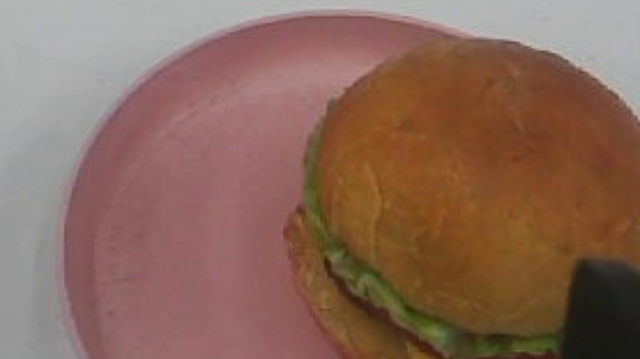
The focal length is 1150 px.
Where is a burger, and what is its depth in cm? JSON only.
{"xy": [480, 166], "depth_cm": 31.4}
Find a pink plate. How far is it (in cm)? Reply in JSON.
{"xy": [208, 357], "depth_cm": 37.5}
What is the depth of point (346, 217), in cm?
33.2
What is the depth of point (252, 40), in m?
0.447
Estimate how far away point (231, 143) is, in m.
0.433
